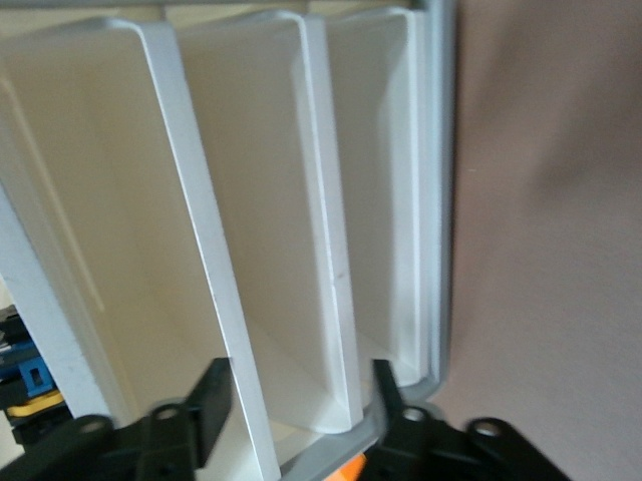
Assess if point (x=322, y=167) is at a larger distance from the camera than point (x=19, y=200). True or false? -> true
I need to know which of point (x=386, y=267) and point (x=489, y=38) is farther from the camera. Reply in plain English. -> Looks like point (x=386, y=267).
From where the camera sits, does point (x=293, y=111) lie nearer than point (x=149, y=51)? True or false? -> false
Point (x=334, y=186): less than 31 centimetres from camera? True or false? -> true
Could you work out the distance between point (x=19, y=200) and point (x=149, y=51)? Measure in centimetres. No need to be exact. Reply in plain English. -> Roughly 7 centimetres in a straight line.
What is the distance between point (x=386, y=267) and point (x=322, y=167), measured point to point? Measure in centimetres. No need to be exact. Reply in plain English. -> Close to 12 centimetres.
